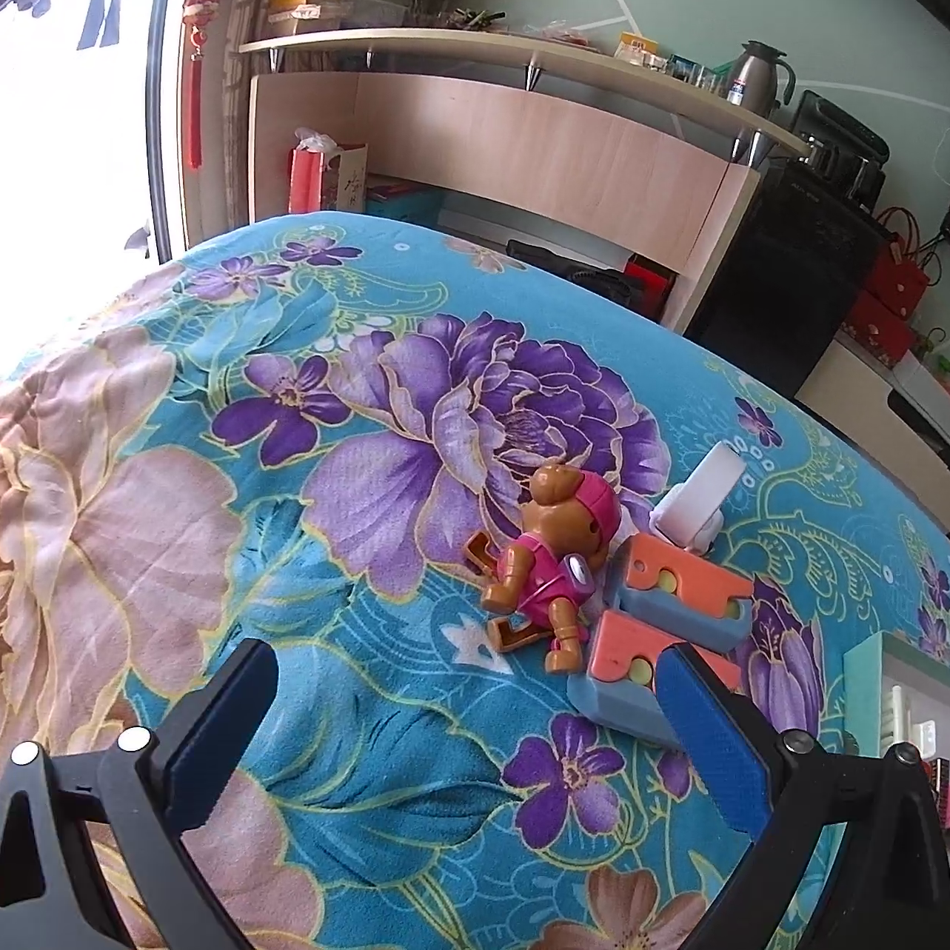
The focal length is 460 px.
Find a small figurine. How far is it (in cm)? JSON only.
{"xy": [543, 574], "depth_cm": 15.8}
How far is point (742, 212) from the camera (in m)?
0.595
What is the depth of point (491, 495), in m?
0.203
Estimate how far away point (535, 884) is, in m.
0.108
